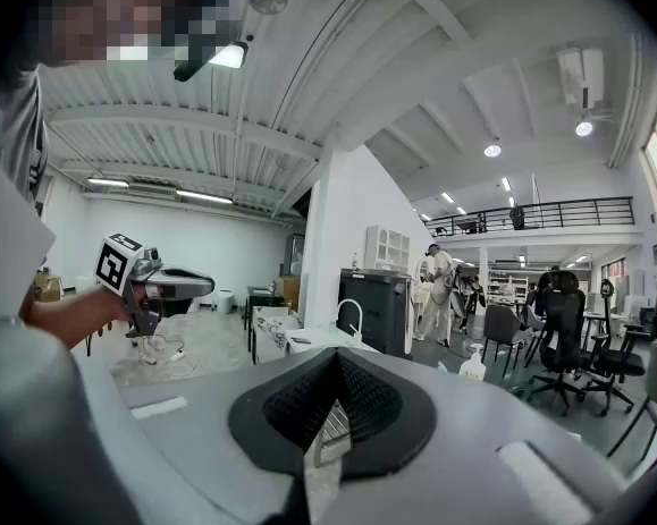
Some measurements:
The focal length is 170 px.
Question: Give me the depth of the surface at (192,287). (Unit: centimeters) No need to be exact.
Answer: 23

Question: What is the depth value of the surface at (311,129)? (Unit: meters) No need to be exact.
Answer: 1.73

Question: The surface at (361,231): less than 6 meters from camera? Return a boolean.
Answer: True

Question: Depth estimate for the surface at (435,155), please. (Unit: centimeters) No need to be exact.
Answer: 550

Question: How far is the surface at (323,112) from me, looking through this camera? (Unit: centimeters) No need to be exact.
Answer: 145

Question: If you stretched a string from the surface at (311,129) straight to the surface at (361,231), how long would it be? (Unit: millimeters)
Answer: 1769

